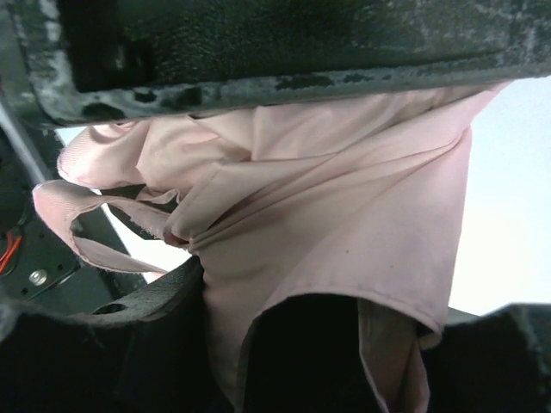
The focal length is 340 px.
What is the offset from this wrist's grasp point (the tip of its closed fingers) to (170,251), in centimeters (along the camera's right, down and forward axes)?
(-11.2, 2.7, 19.7)

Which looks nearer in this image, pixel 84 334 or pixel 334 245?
pixel 84 334

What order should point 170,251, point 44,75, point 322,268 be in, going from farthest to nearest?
point 170,251
point 322,268
point 44,75

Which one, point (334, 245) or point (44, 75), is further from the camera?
point (334, 245)

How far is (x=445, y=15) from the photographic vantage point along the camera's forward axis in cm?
6.7

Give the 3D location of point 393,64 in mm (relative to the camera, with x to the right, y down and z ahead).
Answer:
(23, -29, 66)

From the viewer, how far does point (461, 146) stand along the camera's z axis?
3.62 inches

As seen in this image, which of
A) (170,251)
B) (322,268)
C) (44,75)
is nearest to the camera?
(44,75)

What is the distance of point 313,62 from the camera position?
0.215 ft

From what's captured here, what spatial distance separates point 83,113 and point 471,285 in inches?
14.98

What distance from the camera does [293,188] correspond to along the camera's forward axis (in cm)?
8.9

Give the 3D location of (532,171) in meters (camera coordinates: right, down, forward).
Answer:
(0.282, -0.041, 0.370)

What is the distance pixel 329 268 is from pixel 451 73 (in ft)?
0.160

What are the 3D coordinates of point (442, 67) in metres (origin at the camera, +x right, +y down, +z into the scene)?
(0.033, -0.029, 0.068)

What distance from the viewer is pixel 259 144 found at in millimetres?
85

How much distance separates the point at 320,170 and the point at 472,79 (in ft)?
0.125

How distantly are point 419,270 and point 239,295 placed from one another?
0.045 metres

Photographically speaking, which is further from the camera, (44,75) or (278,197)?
(278,197)

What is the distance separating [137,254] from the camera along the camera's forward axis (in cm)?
35.2

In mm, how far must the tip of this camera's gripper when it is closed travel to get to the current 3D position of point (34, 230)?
324

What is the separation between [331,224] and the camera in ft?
0.286

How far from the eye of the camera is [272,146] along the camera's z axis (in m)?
0.084

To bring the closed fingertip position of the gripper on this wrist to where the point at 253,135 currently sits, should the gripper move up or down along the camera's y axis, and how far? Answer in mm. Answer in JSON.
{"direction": "up", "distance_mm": 35}

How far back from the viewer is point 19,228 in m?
0.344

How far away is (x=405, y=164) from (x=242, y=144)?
0.139 feet

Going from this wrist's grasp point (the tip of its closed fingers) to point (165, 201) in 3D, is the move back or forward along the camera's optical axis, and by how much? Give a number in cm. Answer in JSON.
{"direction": "back", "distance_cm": 3.9}

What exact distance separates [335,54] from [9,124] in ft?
1.458
